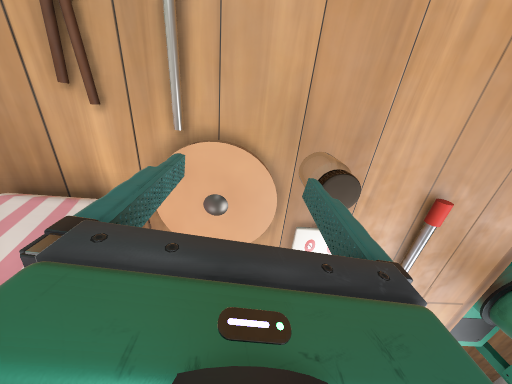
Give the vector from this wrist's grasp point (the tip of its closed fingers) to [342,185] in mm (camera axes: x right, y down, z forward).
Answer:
(102, 9, 2)

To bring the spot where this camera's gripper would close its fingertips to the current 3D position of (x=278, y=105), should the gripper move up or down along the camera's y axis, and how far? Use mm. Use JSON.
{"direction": "up", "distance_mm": 93}

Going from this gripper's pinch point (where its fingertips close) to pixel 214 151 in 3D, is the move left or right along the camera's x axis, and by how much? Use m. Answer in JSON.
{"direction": "left", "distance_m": 0.045}

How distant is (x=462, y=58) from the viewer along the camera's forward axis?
23.1cm

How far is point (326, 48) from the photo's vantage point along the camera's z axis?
222 mm

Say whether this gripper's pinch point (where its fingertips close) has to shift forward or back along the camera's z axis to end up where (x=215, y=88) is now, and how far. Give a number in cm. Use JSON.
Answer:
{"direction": "forward", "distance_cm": 2.9}

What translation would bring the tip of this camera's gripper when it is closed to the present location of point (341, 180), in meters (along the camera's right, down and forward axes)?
(0.100, 0.004, -0.001)

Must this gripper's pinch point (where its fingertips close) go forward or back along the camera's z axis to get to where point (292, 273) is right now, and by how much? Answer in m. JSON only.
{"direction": "back", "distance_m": 0.138}

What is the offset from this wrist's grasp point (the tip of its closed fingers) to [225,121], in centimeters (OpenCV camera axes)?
(-3.0, -7.6, 4.6)

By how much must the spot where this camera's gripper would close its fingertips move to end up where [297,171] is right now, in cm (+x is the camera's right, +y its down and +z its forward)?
(7.0, -1.4, 7.9)

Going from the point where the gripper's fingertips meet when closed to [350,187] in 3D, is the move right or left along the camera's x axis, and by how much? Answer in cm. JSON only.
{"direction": "right", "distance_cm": 11.2}

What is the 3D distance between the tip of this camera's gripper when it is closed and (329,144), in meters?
0.14

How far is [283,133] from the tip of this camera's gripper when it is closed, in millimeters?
95

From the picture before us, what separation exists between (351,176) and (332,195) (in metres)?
0.03

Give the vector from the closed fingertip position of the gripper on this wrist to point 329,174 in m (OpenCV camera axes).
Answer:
(0.089, -0.003, 0.005)

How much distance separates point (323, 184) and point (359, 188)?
4.0 centimetres

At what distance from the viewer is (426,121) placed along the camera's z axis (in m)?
0.26

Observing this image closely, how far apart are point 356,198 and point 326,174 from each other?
1.71 inches

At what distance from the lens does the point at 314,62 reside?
0.23 m

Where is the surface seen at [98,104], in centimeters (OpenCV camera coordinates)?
(-18.9, -10.5, 23.5)
